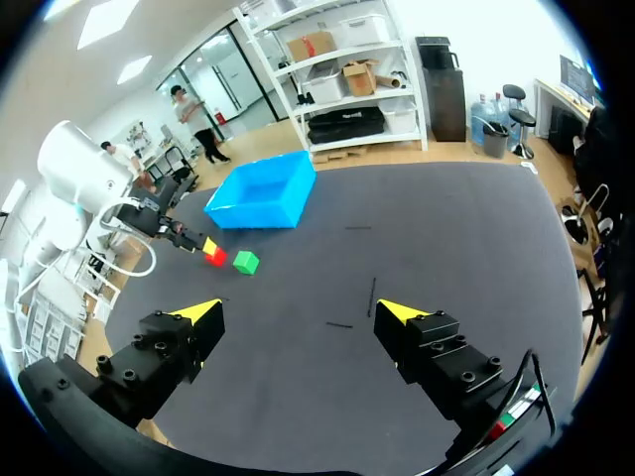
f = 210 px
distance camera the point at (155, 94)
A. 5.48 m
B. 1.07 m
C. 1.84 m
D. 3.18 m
D. 3.18 m
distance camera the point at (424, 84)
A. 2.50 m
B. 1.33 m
B. 1.33 m
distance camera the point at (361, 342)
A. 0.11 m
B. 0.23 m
B. 0.23 m
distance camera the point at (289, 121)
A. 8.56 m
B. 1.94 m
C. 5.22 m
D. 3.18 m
D. 3.18 m
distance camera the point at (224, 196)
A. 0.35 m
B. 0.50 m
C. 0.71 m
B. 0.50 m
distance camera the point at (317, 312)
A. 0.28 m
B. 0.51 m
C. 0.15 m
A. 0.28 m
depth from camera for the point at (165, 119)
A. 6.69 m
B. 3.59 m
B. 3.59 m
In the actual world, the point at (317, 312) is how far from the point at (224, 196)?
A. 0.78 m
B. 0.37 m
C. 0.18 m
B. 0.37 m
